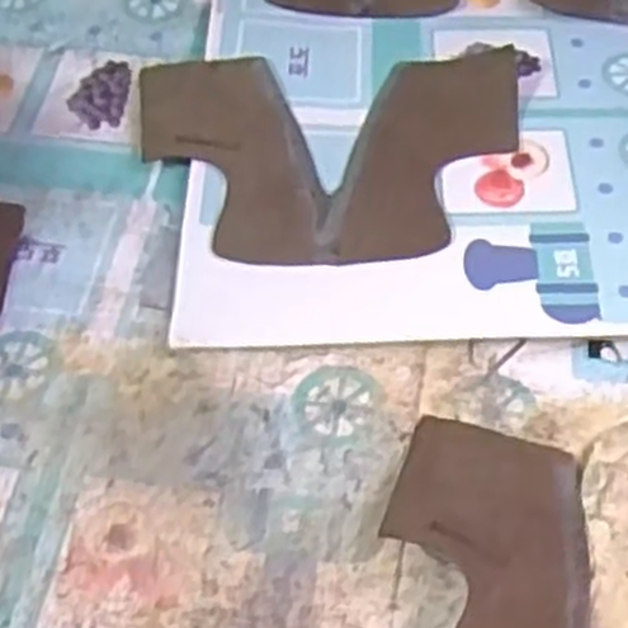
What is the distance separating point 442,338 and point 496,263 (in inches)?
1.82

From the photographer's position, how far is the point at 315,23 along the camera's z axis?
593mm

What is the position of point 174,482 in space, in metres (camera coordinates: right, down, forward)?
(-0.058, 0.071, 0.433)

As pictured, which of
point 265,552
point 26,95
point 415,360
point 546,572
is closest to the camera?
point 546,572

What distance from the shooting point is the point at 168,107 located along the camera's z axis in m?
0.56

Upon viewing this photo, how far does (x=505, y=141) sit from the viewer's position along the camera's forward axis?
526 millimetres

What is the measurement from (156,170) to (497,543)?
27.1cm

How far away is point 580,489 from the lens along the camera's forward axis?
0.41 m

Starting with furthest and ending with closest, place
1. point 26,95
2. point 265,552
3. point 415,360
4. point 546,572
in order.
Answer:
point 26,95
point 415,360
point 265,552
point 546,572

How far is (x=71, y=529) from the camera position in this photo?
42.3 centimetres

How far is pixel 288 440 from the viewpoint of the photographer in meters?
0.44

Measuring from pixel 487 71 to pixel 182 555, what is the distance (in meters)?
0.31

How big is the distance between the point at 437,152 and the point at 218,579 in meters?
0.24

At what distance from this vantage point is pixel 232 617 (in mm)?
396

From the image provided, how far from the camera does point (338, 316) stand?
1.555ft

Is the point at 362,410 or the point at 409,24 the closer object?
the point at 362,410

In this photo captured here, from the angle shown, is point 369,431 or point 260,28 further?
point 260,28

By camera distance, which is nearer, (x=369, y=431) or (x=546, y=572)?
(x=546, y=572)

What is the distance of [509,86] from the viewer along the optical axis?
545mm

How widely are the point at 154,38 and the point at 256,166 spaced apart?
130 millimetres

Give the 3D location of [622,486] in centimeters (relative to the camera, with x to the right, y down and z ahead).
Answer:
(12.6, 7.1, 40.2)

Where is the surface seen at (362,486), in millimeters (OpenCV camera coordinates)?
(21, 73, 425)

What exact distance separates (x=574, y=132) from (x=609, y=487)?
21.2 cm
